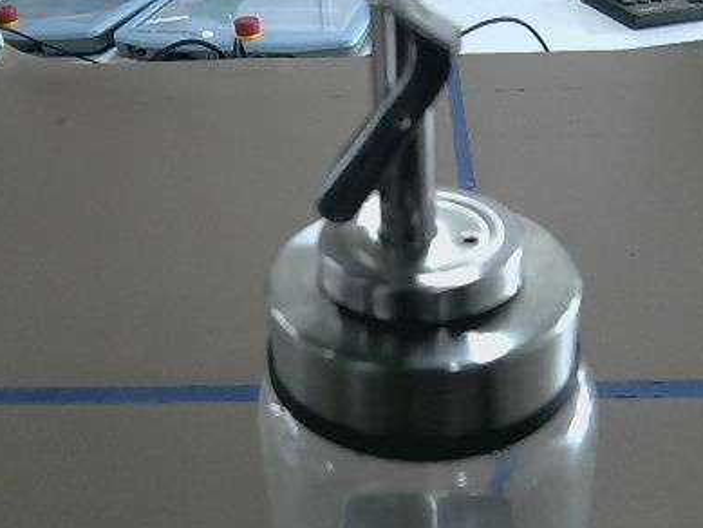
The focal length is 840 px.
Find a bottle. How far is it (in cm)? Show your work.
Location: (431, 407)
Endpoints: (270, 332), (577, 332)
Size in the image = 577 - 270 = 307 px
True size ≈ 4.7 cm
Depth = focal length · true size / size in the image = 840 · 4.7 / 307 = 12.9 cm
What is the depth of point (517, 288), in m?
0.128
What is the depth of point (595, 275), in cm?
41.8
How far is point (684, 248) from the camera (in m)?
0.436
